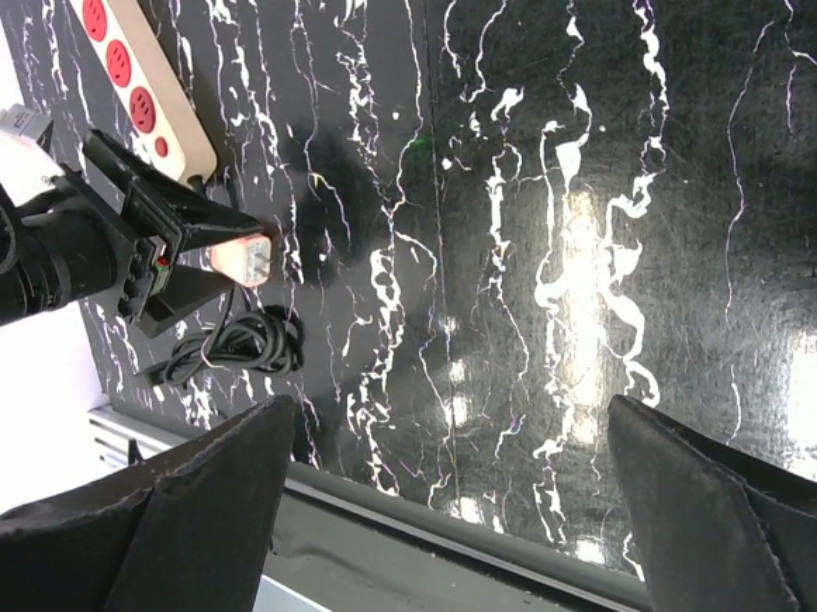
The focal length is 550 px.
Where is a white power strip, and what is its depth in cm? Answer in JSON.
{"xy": [130, 52], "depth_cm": 44.5}
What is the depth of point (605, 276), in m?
0.300
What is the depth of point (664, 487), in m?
0.109
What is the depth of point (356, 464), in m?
0.470
